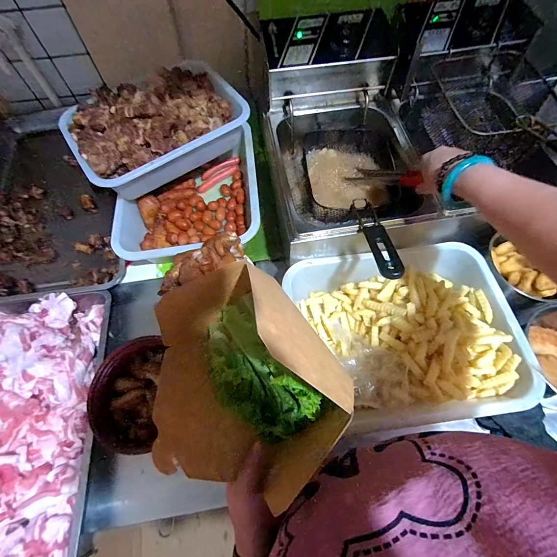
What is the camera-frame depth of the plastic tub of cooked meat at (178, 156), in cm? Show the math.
Edge pixels: (79, 165), (234, 88)
Real size across the view ≈ 36.9 cm
Size in pixels = sqrt((234 - 79)^2 + (165 - 88)^2) = 173 px
Focal length ≈ 310 px
Depth = focal length * real size / size in pixels = 310 * 36.9 / 173 = 66.1 cm
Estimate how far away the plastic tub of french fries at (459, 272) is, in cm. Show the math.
Edge pixels: (283, 278), (543, 395)
Real size across the view ≈ 50.9 cm
Size in pixels = sqrt((543 - 283)^2 + (395 - 278)^2) = 285 px
Depth = focal length * real size / size in pixels = 310 * 50.9 / 285 = 55.4 cm
